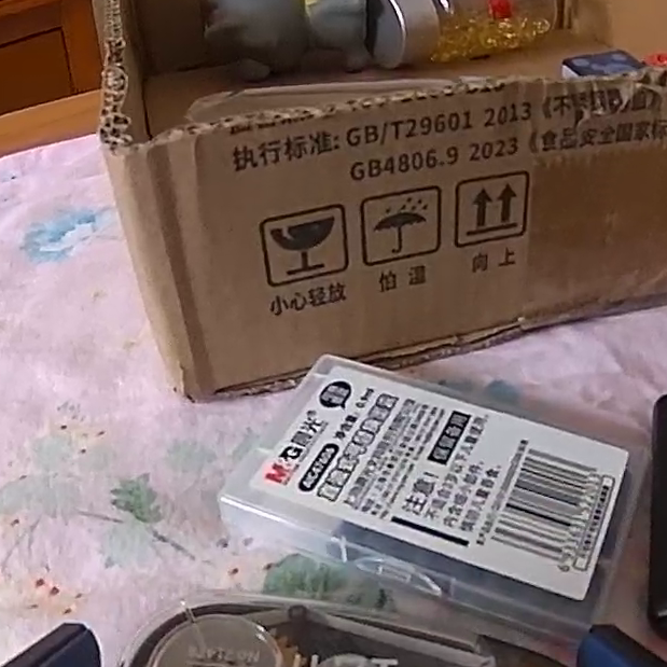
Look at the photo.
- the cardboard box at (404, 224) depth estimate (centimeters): 18.8
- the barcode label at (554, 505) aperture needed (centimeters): 2.1
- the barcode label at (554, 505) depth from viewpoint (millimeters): 170
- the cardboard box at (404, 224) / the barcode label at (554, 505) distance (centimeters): 7.5
